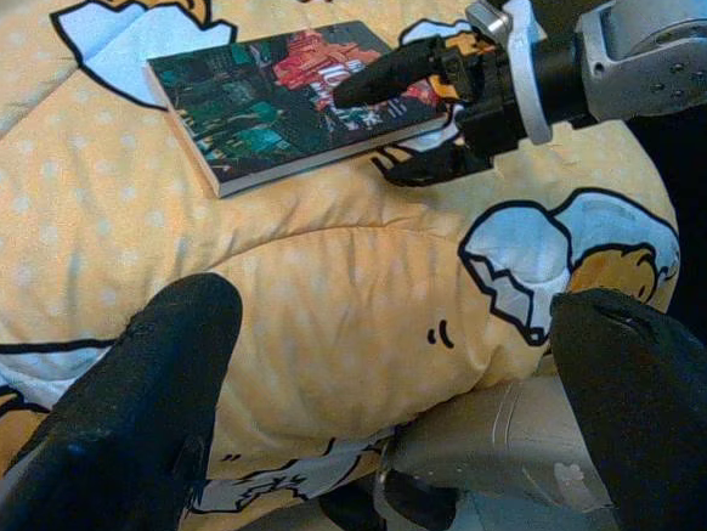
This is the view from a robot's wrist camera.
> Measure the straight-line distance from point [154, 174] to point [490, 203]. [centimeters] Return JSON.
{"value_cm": 24.4}
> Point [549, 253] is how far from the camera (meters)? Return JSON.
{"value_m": 0.396}
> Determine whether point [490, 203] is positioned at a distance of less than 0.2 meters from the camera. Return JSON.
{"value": false}
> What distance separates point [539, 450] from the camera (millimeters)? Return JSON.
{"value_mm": 371}
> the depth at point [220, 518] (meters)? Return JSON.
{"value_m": 0.540}
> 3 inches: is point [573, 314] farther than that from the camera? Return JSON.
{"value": true}
